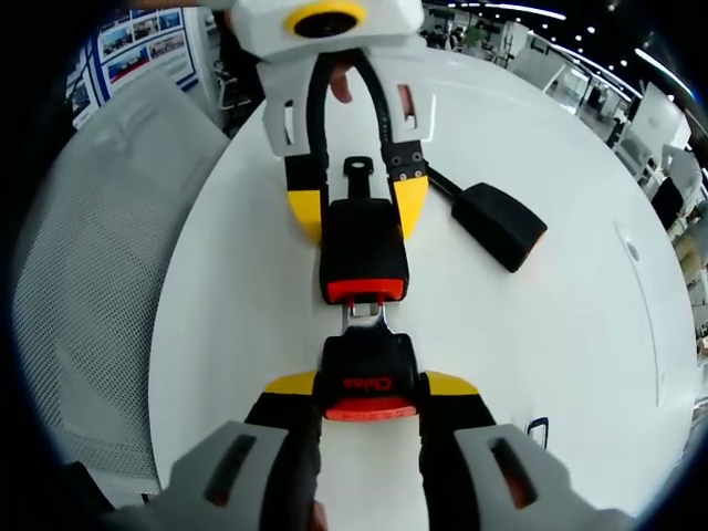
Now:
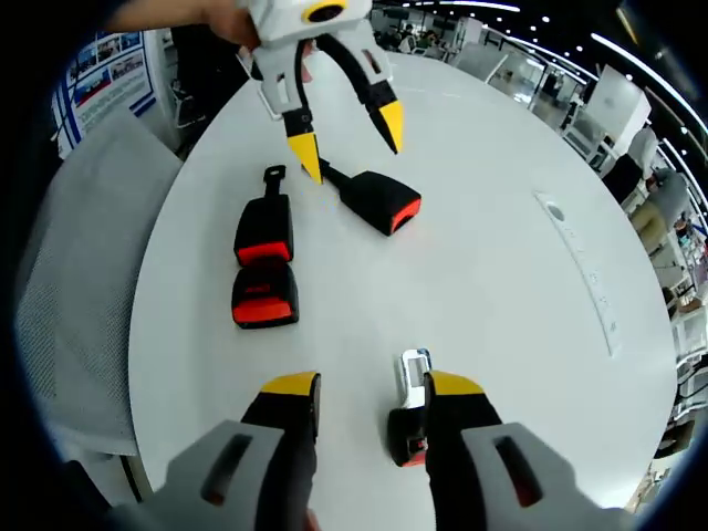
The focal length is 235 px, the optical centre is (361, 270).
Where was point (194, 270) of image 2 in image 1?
[244, 289]
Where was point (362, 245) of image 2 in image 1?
[482, 280]
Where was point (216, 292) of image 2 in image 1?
[279, 328]
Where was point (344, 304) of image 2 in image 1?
[465, 362]
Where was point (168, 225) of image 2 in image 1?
[208, 217]
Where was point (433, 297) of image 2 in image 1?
[550, 351]
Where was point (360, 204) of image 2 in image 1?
[482, 226]
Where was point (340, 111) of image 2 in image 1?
hidden
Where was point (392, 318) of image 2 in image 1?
[513, 378]
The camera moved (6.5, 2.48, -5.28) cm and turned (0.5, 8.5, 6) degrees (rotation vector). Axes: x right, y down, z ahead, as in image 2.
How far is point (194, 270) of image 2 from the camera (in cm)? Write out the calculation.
Match in image 1: (244, 289)
Lens distortion: too large to triangulate
Depth by eye ~ 19.4 cm
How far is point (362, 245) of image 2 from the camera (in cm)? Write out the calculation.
Match in image 1: (482, 280)
Lens distortion: too large to triangulate
Depth by eye ~ 22.0 cm
